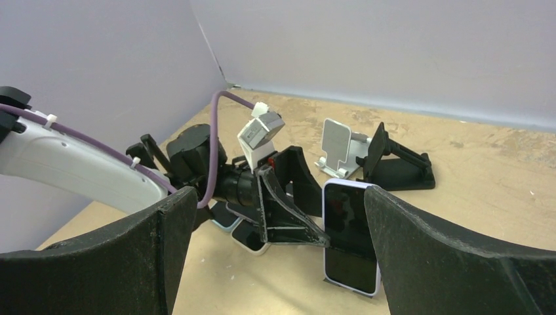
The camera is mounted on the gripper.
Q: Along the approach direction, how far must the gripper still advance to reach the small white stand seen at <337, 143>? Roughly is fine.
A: Approx. 260 mm
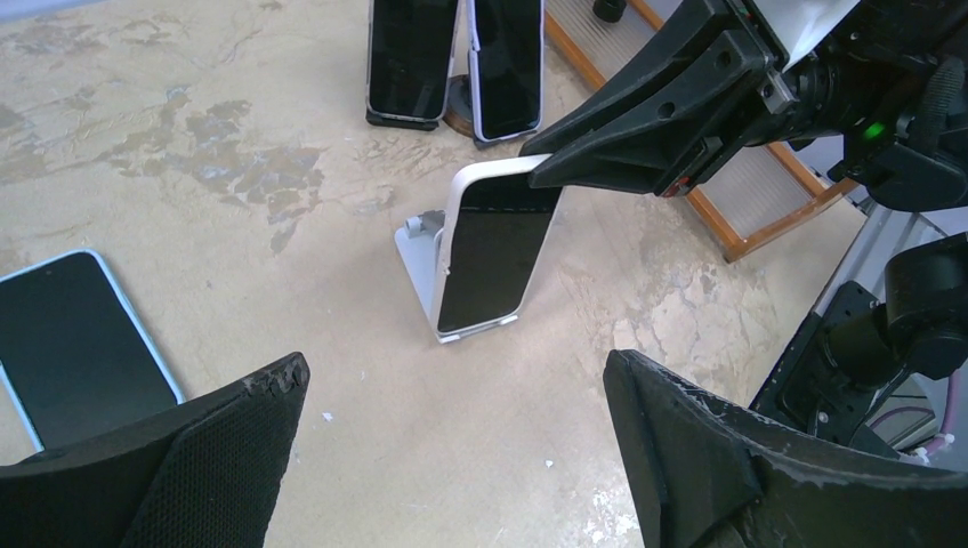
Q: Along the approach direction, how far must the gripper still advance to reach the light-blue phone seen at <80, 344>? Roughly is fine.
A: Approx. 101 mm
